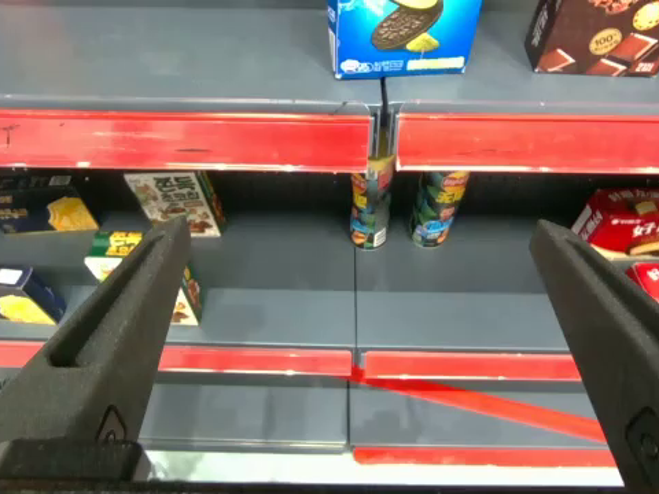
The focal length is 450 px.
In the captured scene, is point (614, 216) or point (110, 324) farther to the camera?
point (614, 216)

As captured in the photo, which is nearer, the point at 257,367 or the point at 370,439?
the point at 257,367

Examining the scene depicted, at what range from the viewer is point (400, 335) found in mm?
625

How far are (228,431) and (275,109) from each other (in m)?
0.77

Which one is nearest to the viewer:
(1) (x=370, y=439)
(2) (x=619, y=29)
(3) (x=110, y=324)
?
(3) (x=110, y=324)

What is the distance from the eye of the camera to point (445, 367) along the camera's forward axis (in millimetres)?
633

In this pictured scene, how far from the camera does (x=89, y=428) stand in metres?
0.07

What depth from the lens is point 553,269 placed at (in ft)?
0.37

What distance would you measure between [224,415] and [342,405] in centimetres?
24.1

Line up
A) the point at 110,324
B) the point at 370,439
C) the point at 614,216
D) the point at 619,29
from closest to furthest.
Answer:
the point at 110,324, the point at 619,29, the point at 614,216, the point at 370,439

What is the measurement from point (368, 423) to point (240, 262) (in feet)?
1.44

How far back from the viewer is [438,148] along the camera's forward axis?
33.4 cm

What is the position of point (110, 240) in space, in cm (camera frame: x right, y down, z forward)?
(-26.5, -0.7, 55.4)

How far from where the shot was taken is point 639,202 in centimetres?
62.7

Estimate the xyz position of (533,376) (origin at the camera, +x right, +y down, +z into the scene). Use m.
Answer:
(0.295, 0.187, 0.645)

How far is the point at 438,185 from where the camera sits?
0.61 m

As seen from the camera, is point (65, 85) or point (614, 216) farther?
point (614, 216)

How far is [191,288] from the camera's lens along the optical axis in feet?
2.05

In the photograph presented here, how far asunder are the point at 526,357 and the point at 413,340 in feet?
0.50

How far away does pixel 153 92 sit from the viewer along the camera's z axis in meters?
0.33

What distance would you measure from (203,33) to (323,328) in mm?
402

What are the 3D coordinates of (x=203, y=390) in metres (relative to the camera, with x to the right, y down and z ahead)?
(-0.260, 0.301, 0.952)

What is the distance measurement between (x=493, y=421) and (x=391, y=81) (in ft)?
2.58
